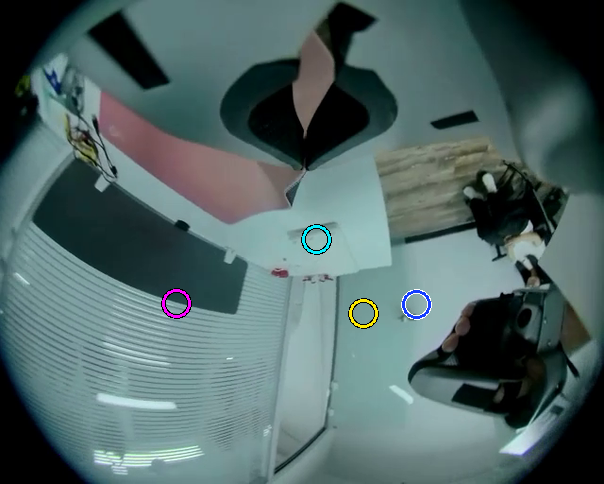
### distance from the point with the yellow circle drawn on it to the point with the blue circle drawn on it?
57.4 centimeters.

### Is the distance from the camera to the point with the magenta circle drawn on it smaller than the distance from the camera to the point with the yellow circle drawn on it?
Yep.

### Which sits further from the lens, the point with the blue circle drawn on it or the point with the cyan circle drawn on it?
The point with the blue circle drawn on it.

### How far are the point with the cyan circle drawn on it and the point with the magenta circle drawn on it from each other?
50.9 centimeters.

